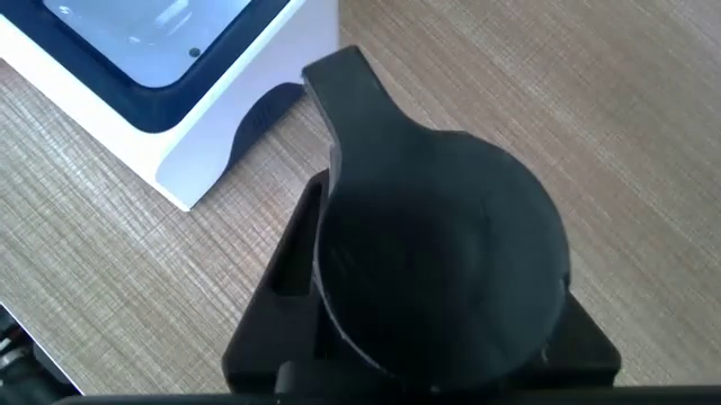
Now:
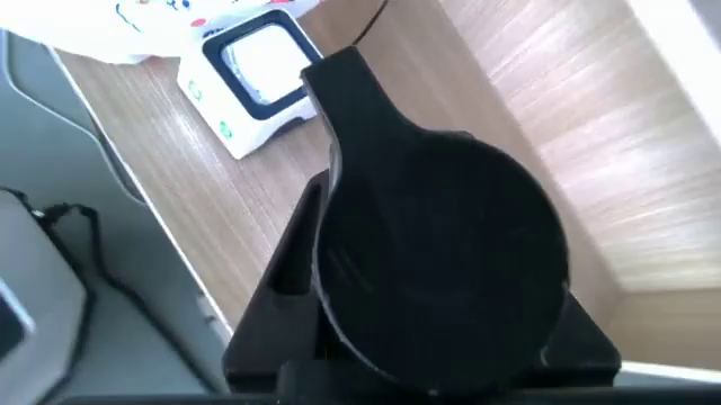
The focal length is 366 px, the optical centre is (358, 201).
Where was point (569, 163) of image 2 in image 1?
out of view
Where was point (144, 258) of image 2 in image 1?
hidden
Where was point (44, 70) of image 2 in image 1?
hidden
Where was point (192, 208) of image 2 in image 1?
[115, 332]
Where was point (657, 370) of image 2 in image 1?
out of view
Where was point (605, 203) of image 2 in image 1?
out of view
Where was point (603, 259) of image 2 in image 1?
out of view
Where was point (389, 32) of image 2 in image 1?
out of view
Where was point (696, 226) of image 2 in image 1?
out of view
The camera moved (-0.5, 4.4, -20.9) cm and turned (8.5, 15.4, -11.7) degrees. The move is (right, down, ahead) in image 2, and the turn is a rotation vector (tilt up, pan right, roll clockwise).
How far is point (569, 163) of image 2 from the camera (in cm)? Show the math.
In image 1: out of view, so can't triangulate
Estimated depth ≈ 50.5 cm
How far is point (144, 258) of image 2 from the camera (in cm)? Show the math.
In image 1: hidden, so can't triangulate
Estimated depth ≈ 90.2 cm
